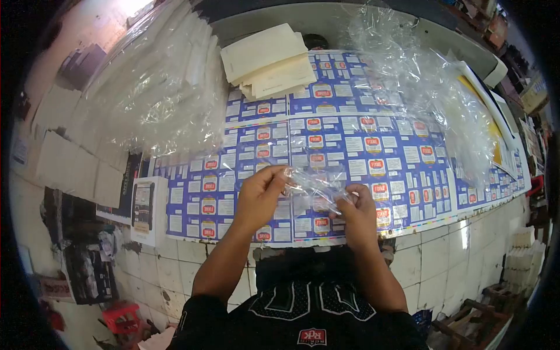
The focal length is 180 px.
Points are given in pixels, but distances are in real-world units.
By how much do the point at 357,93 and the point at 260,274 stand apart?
1.953ft

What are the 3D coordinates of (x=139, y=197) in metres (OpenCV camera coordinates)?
(-0.445, 0.065, 0.414)

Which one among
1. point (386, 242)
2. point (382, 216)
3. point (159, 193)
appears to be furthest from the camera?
point (386, 242)

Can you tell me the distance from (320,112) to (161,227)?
1.753ft

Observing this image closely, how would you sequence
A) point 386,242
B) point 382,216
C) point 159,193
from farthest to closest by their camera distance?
point 386,242
point 159,193
point 382,216

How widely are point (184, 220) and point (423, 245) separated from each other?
1371mm

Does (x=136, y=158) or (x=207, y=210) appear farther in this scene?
(x=136, y=158)

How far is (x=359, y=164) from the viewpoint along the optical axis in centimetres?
39.5

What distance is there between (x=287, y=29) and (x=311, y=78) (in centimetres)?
21.0

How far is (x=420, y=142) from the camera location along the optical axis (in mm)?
386

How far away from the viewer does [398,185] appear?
0.371 m

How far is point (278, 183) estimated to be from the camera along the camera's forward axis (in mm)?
287

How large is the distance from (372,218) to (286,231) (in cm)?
18.6

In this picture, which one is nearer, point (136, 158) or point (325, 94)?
point (325, 94)

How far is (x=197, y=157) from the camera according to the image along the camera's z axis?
1.523 ft

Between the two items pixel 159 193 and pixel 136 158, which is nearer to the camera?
pixel 159 193

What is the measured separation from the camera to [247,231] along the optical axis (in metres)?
0.276

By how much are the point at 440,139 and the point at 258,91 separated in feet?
1.743

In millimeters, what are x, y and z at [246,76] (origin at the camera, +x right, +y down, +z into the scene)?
(-100, -264, 416)

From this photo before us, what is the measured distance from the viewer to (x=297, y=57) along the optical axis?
1.302 ft

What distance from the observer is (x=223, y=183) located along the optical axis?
1.408 ft

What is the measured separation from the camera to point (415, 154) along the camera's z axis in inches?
14.93

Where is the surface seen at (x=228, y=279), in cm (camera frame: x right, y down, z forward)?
(-10.5, 19.3, 28.4)
